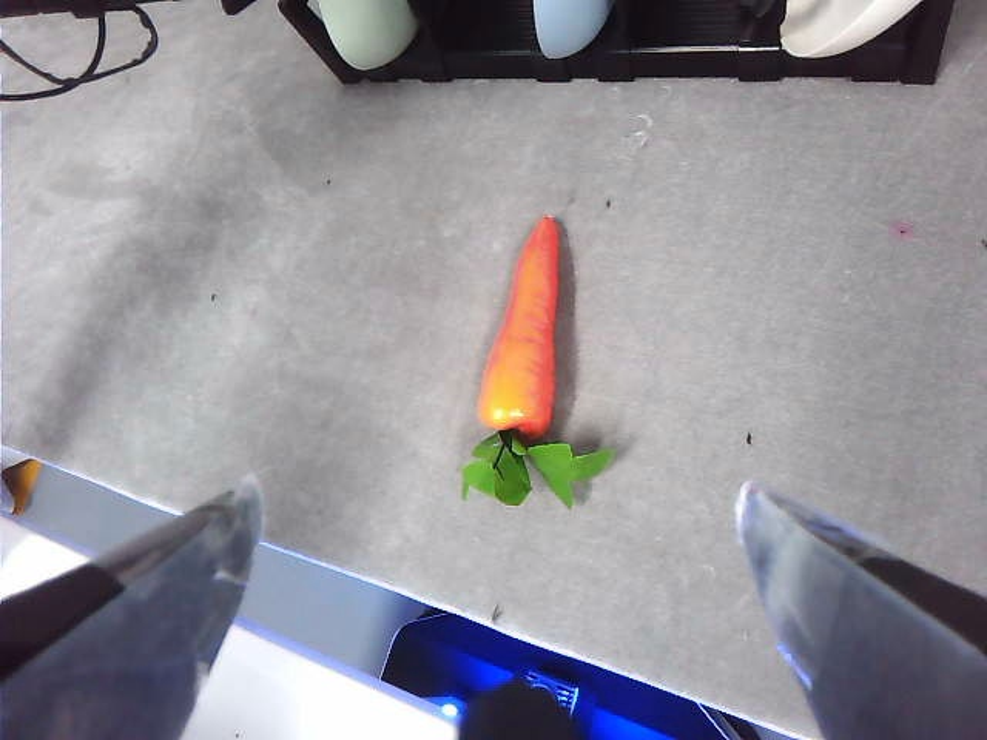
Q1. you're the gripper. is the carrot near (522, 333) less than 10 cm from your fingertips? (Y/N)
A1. N.

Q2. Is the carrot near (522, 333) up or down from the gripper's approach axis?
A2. Down.

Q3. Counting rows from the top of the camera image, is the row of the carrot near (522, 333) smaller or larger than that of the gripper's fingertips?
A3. Smaller.

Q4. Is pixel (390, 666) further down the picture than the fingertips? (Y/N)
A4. Y.

